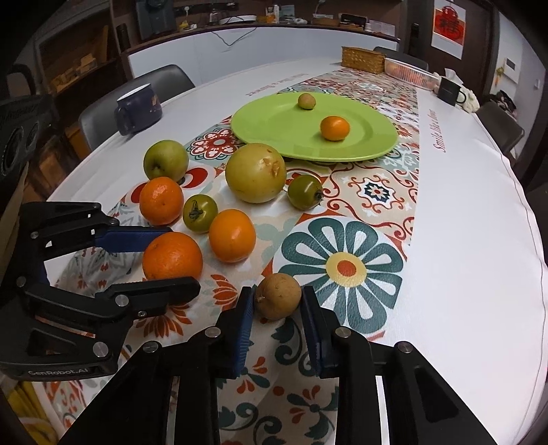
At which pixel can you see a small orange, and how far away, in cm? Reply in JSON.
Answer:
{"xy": [335, 127], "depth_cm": 20.6}

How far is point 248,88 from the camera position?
15.84 inches

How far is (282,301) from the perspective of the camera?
0.10 meters

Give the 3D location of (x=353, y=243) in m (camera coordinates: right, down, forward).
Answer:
(0.057, 0.006, 0.151)

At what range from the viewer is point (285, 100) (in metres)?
0.29

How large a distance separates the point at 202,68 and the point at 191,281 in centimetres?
127.4

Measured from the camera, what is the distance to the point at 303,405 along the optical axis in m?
0.09

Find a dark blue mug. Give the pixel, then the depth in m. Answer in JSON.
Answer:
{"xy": [139, 108], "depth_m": 0.280}

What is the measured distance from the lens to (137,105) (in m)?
0.27

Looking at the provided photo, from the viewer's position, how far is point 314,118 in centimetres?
26.4

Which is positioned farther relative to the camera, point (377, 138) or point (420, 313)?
point (377, 138)

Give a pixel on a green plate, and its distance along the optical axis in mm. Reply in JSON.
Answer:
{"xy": [274, 127], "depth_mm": 251}

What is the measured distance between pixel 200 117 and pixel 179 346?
0.36 metres

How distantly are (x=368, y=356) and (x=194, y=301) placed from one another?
113mm

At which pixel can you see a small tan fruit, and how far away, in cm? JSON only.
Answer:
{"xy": [306, 101], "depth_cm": 26.7}

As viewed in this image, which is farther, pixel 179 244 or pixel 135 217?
pixel 135 217

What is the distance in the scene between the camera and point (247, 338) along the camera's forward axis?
0.286 feet

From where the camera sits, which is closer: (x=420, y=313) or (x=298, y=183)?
(x=420, y=313)

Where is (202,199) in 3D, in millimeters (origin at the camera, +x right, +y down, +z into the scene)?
(-55, -27, 148)

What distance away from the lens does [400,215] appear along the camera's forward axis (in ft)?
0.55

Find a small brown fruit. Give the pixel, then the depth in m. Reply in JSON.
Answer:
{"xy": [278, 296], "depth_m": 0.103}

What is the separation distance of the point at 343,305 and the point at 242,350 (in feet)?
0.24
